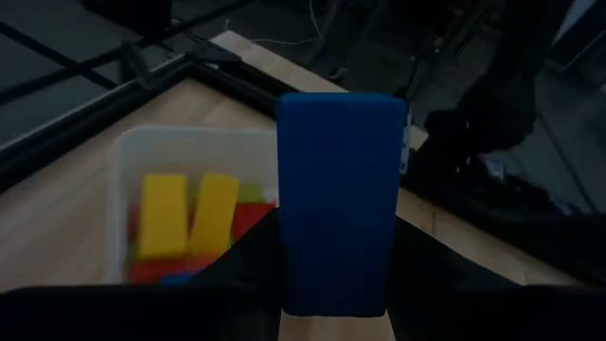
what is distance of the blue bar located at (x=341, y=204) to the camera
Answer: It's roughly 7.8 cm from the lens.
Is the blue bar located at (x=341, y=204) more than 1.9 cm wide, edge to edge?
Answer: Yes.
